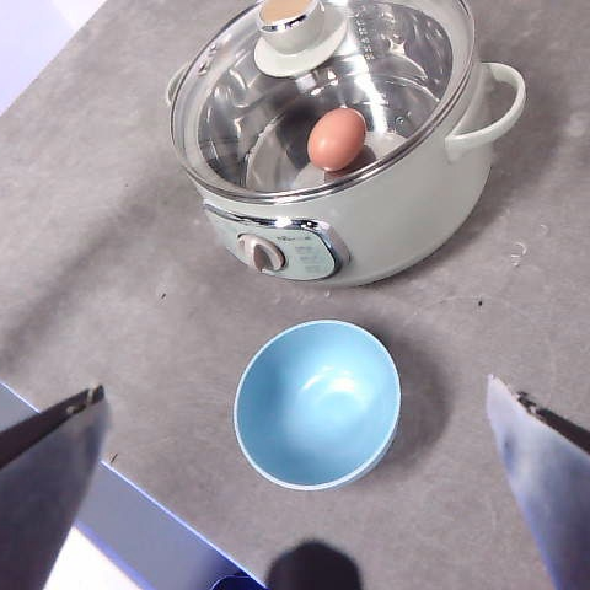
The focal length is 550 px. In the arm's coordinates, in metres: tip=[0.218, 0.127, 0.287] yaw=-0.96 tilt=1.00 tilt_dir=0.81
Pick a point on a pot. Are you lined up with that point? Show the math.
Pot: at (290, 60)
Where the gripper would land, going straight down: (429, 573)
Error right in the image ≈ -0.043 m
Error up in the image ≈ 0.306 m
Image right, in the arm's axes = (cos(yaw), sin(yaw)) = (cos(-0.96), sin(-0.96)) = (0.574, -0.819)
Image up, in the arm's axes = (-sin(yaw), cos(yaw)) = (0.819, 0.574)
Move = error right × image right + error up × image up = -0.043 × (0.574, -0.819) + 0.306 × (0.819, 0.574) = (0.226, 0.211) m
Goal = tip + move = (0.218, 0.127) + (0.226, 0.211) = (0.444, 0.338) m
Distance to move = √(0.226² + 0.211²) = 0.309 m
Lined up (within 0.02 m)? 0.309 ≥ 0.02, so no
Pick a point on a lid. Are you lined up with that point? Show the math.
Lid: at (386, 60)
Where the gripper would land, going straight down: (429, 573)
Error right in the image ≈ 0.019 m (measured parallel to the ground, though from here the point appears left of the landing spot)
Error up in the image ≈ 0.392 m
Image right, in the arm's axes = (cos(yaw), sin(yaw)) = (cos(-0.96), sin(-0.96)) = (0.574, -0.819)
Image up, in the arm's axes = (-sin(yaw), cos(yaw)) = (0.819, 0.574)
Move = error right × image right + error up × image up = 0.019 × (0.574, -0.819) + 0.392 × (0.819, 0.574) = (0.332, 0.209) m
Goal = tip + move = (0.218, 0.127) + (0.332, 0.209) = (0.550, 0.336) m
Distance to move = √(0.332² + 0.209²) = 0.392 m
Lined up (within 0.02 m)? 0.392 ≥ 0.02, so no
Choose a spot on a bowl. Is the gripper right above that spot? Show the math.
Bowl: at (317, 400)
Where the gripper would land, going straight down: (429, 573)
Error right in the image ≈ -0.068 m
Error up in the image ≈ 0.119 m
Image right, in the arm's axes = (cos(yaw), sin(yaw)) = (cos(-0.96), sin(-0.96)) = (0.574, -0.819)
Image up, in the arm's axes = (-sin(yaw), cos(yaw)) = (0.819, 0.574)
Move = error right × image right + error up × image up = -0.068 × (0.574, -0.819) + 0.119 × (0.819, 0.574) = (0.058, 0.124) m
Goal = tip + move = (0.218, 0.127) + (0.058, 0.124) = (0.276, 0.251) m
Distance to move = √(0.058² + 0.124²) = 0.137 m
Lined up (within 0.02 m)? 0.137 ≥ 0.02, so no
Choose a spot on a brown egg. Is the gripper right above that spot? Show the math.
Brown egg: at (337, 135)
Where the gripper would land, going straight down: (429, 573)
Error right in the image ≈ -0.026 m
Error up in the image ≈ 0.308 m
Image right, in the arm's axes = (cos(yaw), sin(yaw)) = (cos(-0.96), sin(-0.96)) = (0.574, -0.819)
Image up, in the arm's axes = (-sin(yaw), cos(yaw)) = (0.819, 0.574)
Move = error right × image right + error up × image up = -0.026 × (0.574, -0.819) + 0.308 × (0.819, 0.574) = (0.237, 0.198) m
Goal = tip + move = (0.218, 0.127) + (0.237, 0.198) = (0.455, 0.325) m
Distance to move = √(0.237² + 0.198²) = 0.309 m
Lined up (within 0.02 m)? 0.309 ≥ 0.02, so no
